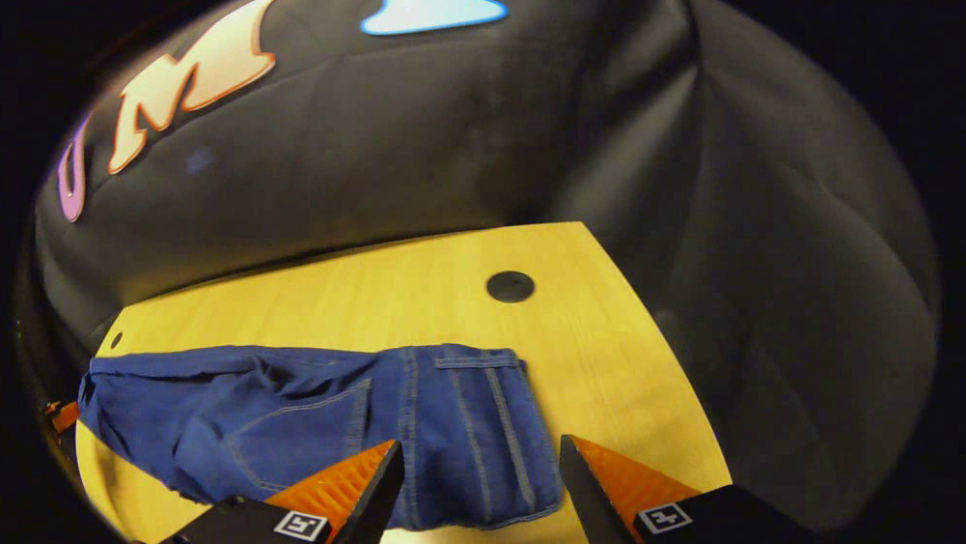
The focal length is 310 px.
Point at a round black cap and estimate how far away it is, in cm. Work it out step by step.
Position in the image: (510, 286)
Edge pixels: (486, 286), (535, 286)
Apparent size = 535 - 486 = 49 px
Physical size ~ 5.3 cm
Depth = focal length * physical size / apparent size = 310 * 5.3 / 49 = 33.5 cm
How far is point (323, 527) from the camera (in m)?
0.062
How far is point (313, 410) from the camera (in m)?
0.212
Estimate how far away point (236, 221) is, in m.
0.351
